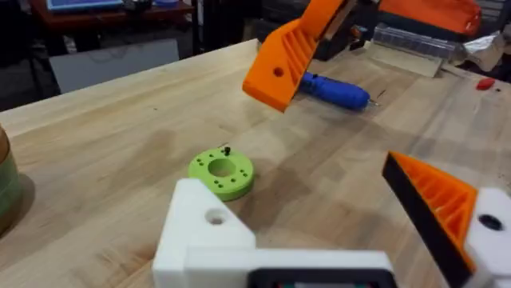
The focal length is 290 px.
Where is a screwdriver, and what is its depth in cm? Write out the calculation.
Position in the image: (341, 93)
Endpoints: (332, 103), (339, 81)
Apparent size = √((339 - 332)² + (103 - 81)²) = 23 px
Actual size ≈ 4.5 cm
Distance from the camera = focal length · actual size / apparent size = 290 · 4.5 / 23 = 56.7 cm
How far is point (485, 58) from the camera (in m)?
1.34
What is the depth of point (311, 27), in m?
0.23
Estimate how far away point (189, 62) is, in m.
0.72
